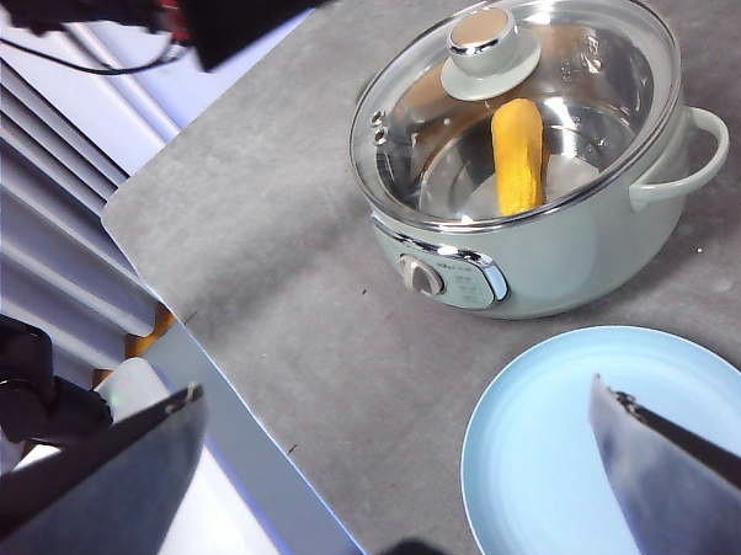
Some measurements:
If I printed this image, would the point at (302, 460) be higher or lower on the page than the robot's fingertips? Lower.
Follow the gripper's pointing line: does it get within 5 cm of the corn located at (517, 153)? No.
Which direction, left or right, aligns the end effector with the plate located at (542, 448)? Right.
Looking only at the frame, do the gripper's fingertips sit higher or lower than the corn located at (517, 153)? Lower.
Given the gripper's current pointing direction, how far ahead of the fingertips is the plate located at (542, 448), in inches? Around 8.3 in.
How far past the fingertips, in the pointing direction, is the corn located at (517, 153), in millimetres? Around 339 mm.
